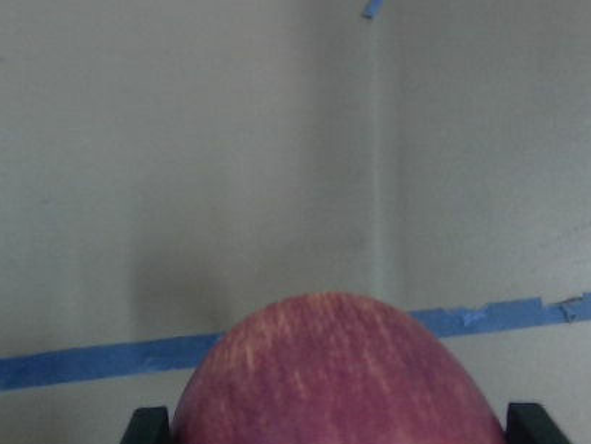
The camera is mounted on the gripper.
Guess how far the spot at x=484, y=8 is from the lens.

approx. 8.5in

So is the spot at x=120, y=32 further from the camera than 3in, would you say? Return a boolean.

true

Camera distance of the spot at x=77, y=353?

approx. 7.8in

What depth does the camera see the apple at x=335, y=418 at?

approx. 5.9in

